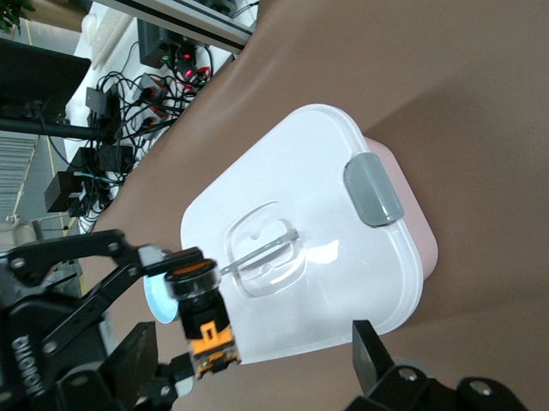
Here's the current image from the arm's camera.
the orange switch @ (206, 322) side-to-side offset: left 3.5cm
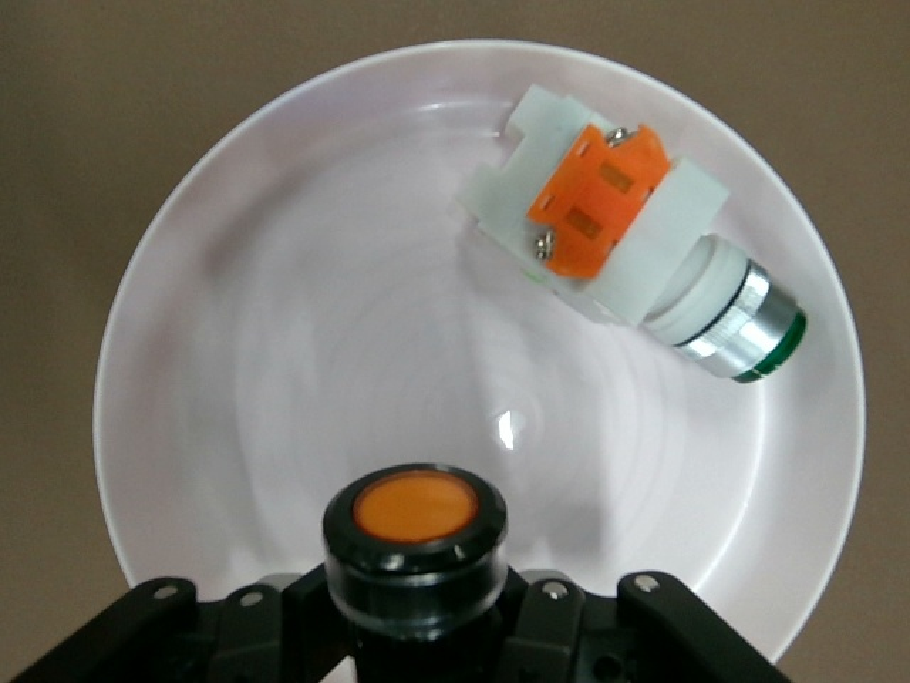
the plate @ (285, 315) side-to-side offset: left 3.4cm
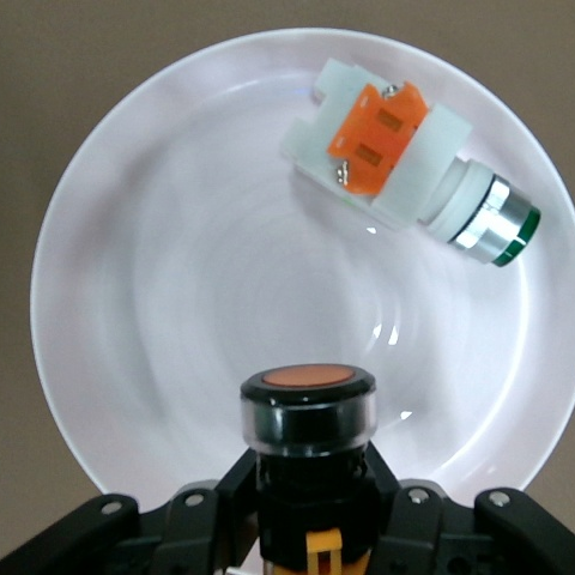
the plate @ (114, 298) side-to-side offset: left 7.1cm
